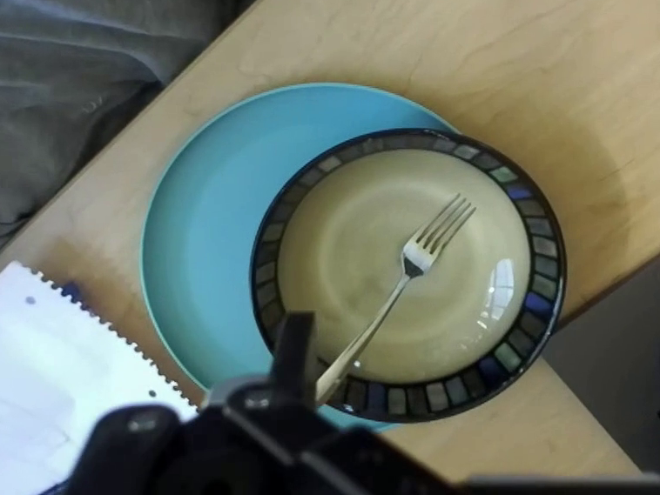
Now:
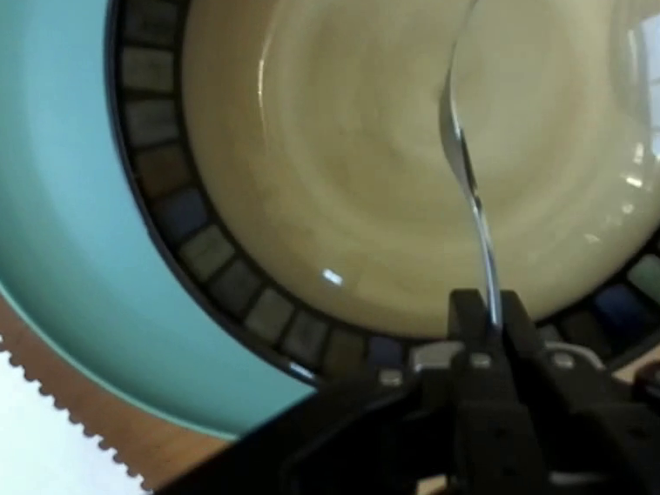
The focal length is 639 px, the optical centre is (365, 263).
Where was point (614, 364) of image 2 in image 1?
[485, 398]
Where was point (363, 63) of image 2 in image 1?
[363, 247]
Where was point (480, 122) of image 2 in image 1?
[423, 273]
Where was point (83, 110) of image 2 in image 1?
[217, 267]
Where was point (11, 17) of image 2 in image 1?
[184, 226]
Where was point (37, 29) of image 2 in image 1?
[196, 230]
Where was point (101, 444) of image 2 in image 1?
hidden
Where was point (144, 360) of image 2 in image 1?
hidden
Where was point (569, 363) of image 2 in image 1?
on the gripper
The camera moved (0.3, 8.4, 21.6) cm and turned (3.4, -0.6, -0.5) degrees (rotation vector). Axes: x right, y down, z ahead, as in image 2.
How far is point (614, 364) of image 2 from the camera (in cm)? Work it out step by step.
Match in image 1: (485, 398)
Lens distortion: small
With the camera's turn undone = (485, 398) rotated by (-3.4, 0.6, 0.5) degrees = (492, 440)
Shift in x = 492 - 614 = -122 px
Pixels from centre = 492 - 365 = 127 px
Depth = (focal length * move right - pixels from centre * move ahead) / shift = (639 * 0.3 - 127 * 21.6) / (-122) = (191.7 - 2743.2) / (-122) = -2551.5 / (-122) = 20.9 cm
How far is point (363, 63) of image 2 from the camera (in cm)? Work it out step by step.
Match in image 1: (363, 247)
Lens distortion: small
With the camera's turn undone = (363, 247) rotated by (-3.4, 0.6, 0.5) degrees = (370, 285)
Shift in y = 285 - 63 = 222 px
Pixels from centre = 285 - 263 = 22 px
Depth = (focal length * move down - pixels from centre * move ahead) / shift = (639 * 8.4 - 22 * 21.6) / 222 = (5367.6 - 475.2) / 222 = 4892.4 / 222 = 22.0 cm
